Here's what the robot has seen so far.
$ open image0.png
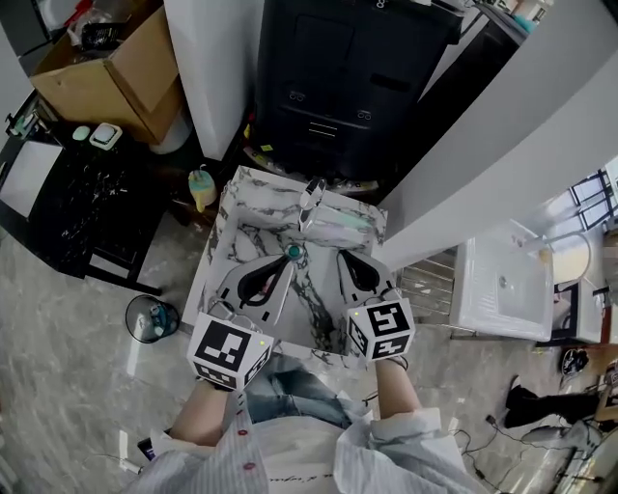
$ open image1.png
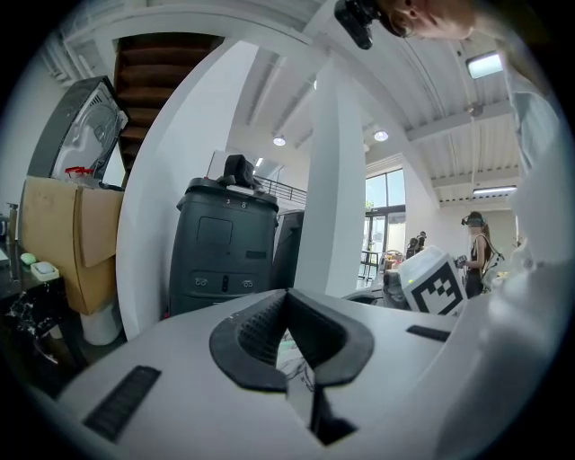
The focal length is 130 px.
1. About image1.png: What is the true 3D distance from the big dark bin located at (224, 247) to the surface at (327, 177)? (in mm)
586
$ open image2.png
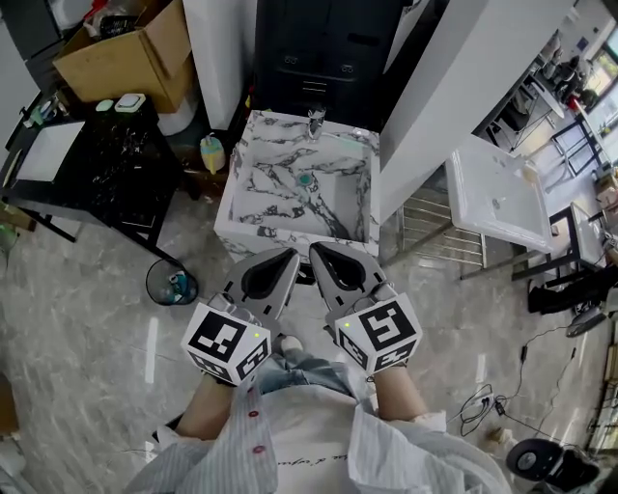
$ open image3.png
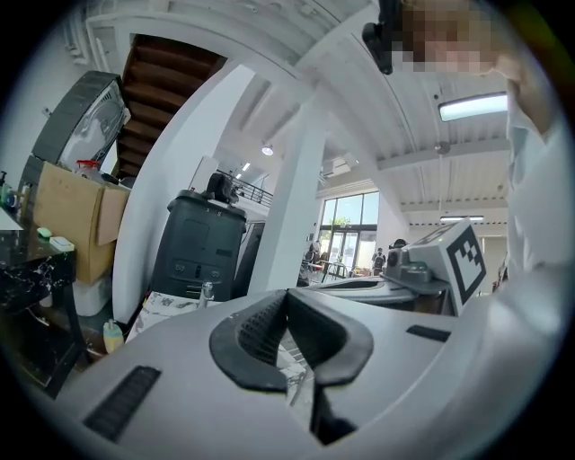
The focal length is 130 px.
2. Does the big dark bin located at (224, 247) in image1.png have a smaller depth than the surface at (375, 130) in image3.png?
Yes
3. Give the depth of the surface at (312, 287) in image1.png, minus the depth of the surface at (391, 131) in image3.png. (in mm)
-767
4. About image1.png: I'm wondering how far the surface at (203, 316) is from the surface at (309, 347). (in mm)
72
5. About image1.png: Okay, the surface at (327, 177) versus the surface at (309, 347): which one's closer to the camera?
surface at (309, 347)
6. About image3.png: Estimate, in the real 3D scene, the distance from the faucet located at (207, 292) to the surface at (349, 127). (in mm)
2027
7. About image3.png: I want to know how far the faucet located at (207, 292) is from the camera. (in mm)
461
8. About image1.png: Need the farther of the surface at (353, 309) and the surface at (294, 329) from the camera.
surface at (294, 329)
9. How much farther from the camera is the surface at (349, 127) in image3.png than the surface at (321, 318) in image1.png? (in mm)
1274
